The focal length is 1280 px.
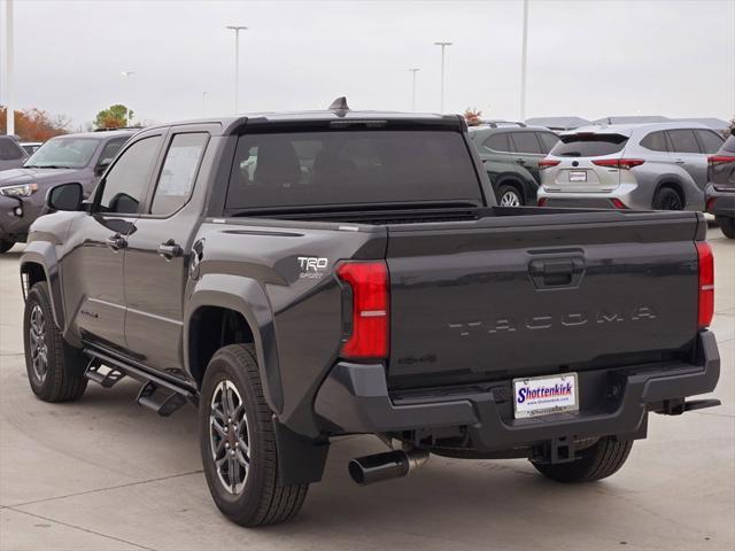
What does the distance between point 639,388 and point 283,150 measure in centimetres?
224

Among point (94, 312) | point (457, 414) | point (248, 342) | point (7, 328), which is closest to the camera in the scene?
point (457, 414)

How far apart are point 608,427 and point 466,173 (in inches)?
84.0

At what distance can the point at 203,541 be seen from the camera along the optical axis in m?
5.62

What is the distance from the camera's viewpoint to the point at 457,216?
697 centimetres

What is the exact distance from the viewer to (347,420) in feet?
16.3

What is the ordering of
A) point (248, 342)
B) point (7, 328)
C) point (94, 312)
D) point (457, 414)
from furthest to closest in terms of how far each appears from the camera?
point (7, 328) > point (94, 312) > point (248, 342) > point (457, 414)

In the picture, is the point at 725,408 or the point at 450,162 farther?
the point at 725,408

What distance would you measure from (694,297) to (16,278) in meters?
12.2

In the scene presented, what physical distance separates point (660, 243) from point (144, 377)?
303 centimetres

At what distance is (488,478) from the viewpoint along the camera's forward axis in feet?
22.2

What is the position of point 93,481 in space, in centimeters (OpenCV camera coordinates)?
(-142, 107, 661)

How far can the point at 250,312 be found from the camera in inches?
218

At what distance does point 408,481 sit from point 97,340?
7.40 ft

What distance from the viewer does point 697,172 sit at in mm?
20875

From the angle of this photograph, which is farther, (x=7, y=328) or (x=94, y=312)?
(x=7, y=328)

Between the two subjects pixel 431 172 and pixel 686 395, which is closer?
pixel 686 395

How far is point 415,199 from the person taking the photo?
6832 millimetres

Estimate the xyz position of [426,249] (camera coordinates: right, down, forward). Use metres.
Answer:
(0.23, -0.10, 4.98)

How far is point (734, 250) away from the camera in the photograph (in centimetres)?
1875

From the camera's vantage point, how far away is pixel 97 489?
6445 mm

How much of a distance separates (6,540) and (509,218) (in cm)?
260

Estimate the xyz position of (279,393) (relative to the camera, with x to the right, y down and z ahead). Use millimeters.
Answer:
(-367, 492, 5336)
